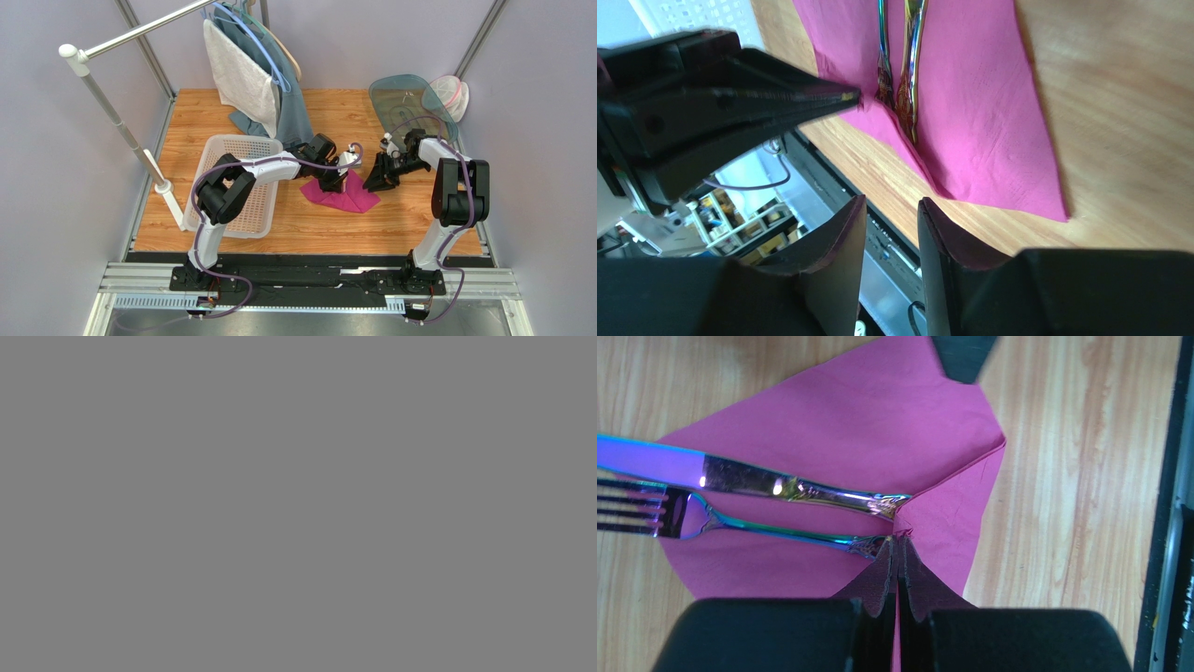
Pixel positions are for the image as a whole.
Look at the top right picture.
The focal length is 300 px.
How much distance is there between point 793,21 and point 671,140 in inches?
8.14

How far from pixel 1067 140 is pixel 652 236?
1083 mm

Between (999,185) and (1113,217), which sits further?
(999,185)

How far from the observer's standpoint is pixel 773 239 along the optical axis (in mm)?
4090

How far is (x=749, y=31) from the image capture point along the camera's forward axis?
1.199 feet

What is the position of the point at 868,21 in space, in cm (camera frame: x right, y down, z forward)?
(-1.6, -9.7, 20.0)

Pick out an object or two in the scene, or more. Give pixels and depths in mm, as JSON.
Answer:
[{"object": "napkin", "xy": [989, 105], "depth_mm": 157}]

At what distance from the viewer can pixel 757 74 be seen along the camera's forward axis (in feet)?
0.588

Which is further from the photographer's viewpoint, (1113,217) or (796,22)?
(796,22)

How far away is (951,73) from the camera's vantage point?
167mm

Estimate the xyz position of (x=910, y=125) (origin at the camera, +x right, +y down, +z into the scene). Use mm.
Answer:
(13, -30, 218)

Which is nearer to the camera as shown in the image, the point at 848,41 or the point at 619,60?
the point at 619,60

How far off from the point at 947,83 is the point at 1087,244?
0.114 m

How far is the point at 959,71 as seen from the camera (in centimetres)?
16.2

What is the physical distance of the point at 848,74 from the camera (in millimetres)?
253

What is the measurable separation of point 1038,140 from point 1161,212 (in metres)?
0.055

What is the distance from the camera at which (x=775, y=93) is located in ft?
0.546

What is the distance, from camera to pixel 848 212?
12.1 centimetres
